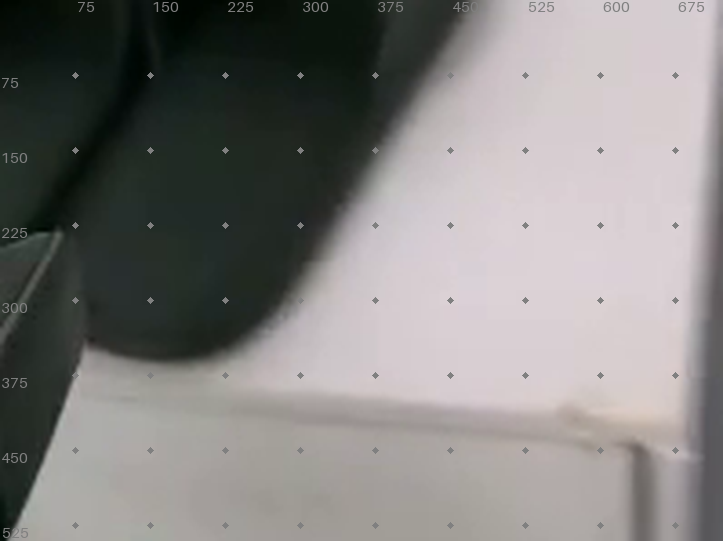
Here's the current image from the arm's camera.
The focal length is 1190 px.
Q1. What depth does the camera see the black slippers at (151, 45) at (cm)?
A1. 40.0

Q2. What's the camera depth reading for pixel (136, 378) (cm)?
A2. 34.7

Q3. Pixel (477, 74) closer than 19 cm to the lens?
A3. no

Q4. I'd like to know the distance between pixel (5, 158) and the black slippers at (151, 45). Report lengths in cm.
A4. 5.9

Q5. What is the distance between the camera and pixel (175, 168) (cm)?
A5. 37.5

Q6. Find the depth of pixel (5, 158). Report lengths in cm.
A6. 38.7

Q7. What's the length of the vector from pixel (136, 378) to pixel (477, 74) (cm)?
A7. 14.2

